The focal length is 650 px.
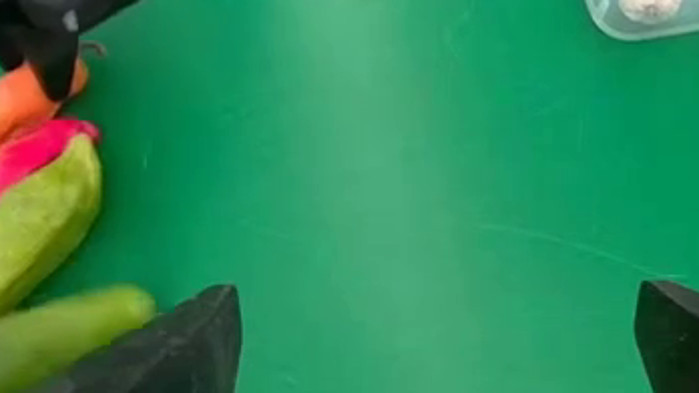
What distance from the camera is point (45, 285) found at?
370 millimetres

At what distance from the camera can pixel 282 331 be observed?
35.7 centimetres

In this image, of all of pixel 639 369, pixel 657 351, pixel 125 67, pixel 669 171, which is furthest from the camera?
pixel 125 67

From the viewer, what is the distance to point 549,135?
0.400 m

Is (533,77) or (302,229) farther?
(533,77)

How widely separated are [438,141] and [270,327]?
15.1 centimetres

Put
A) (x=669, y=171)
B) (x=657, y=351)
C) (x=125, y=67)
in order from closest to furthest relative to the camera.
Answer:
(x=657, y=351)
(x=669, y=171)
(x=125, y=67)

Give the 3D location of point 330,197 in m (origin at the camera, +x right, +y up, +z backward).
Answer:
(-0.011, -0.001, -0.388)

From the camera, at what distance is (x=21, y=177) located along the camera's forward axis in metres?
0.356

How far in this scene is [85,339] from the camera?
12.77 inches

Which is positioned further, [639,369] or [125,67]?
[125,67]

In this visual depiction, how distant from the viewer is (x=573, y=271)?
36.7 centimetres

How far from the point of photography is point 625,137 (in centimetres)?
39.8

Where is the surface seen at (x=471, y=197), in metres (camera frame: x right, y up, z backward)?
(0.072, -0.001, -0.385)

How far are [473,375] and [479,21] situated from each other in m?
0.232

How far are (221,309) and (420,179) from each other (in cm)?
30.2

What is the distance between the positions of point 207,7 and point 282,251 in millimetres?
183

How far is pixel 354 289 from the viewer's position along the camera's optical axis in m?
0.365

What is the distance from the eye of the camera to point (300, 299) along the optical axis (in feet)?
1.195

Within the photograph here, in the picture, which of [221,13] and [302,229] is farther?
[221,13]

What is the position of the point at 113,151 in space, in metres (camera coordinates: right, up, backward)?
(-0.144, 0.027, -0.403)

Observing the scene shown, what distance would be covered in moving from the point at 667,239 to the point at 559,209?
0.064 metres

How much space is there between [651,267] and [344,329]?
0.587 ft
